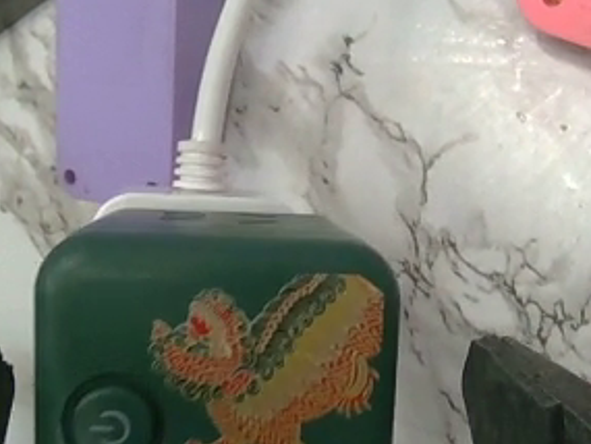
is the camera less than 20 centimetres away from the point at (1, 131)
no
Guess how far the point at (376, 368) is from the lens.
12.2 centimetres
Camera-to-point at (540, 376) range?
11.9 centimetres
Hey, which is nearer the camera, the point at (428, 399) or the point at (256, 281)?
the point at (256, 281)
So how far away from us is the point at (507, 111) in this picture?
26.2 centimetres
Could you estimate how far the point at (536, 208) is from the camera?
25.5 centimetres
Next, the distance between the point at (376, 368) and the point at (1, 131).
27.1 centimetres
